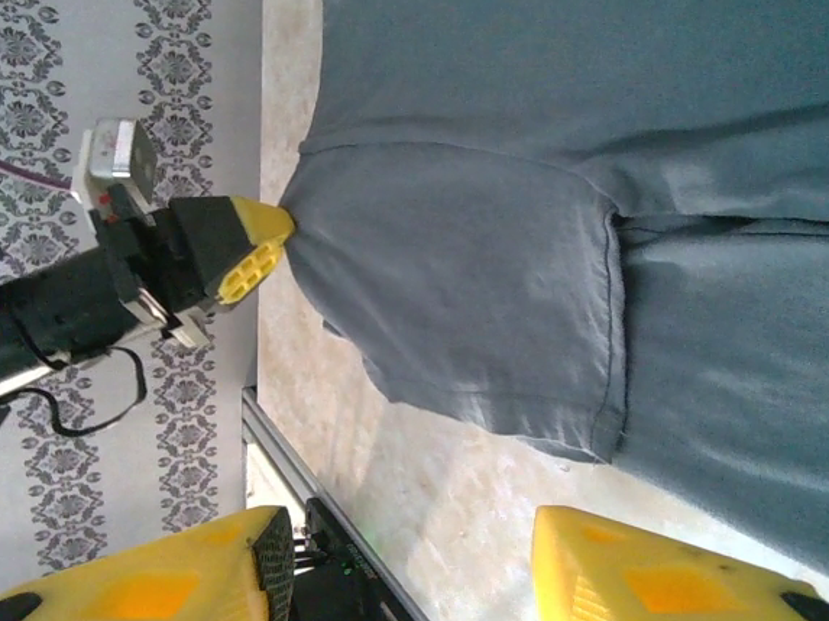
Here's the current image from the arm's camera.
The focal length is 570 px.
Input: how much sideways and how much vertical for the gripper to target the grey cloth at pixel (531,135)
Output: Translate 2 inches right and 1 inch up.
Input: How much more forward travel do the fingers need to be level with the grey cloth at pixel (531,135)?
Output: I'd say 8 inches.
